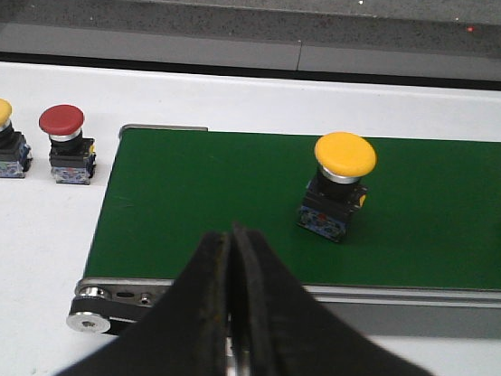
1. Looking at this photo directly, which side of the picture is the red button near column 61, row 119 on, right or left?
Left.
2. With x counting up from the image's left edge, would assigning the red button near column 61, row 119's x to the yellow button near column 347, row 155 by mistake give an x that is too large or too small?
Too small.
